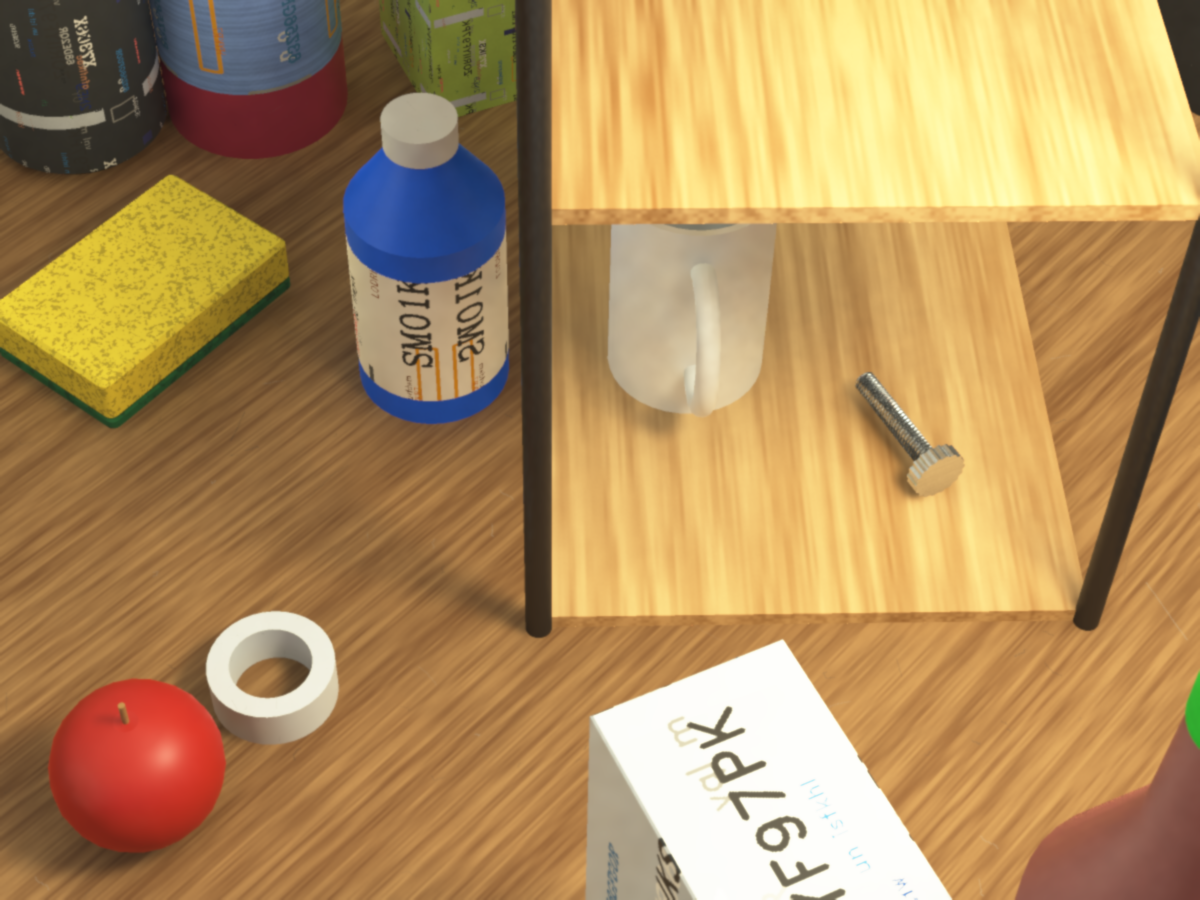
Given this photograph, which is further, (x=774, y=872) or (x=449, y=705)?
(x=449, y=705)

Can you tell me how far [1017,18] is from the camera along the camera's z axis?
75.9 cm

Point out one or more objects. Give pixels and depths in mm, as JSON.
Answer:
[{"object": "sponge", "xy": [142, 300], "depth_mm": 940}, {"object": "bolt", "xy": [926, 459], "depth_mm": 889}]

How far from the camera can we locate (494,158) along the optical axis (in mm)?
1045

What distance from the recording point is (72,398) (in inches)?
36.83

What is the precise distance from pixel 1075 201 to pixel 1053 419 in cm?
25.7

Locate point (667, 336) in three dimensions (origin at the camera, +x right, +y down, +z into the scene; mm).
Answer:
(28, -47, 898)

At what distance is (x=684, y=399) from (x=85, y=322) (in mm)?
259

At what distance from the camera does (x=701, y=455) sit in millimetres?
918

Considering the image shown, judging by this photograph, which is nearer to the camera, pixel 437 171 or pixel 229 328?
pixel 437 171

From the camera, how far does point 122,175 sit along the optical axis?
3.391 feet

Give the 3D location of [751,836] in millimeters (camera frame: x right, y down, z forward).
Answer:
(41, 105, 591)

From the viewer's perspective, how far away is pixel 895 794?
82.1 centimetres

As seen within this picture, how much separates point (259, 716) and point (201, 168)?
32.9 cm

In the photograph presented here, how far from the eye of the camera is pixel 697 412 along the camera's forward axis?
88.5 cm

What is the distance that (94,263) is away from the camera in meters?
0.954

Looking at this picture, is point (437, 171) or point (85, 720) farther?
point (437, 171)

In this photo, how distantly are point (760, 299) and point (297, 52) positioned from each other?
26.1 cm
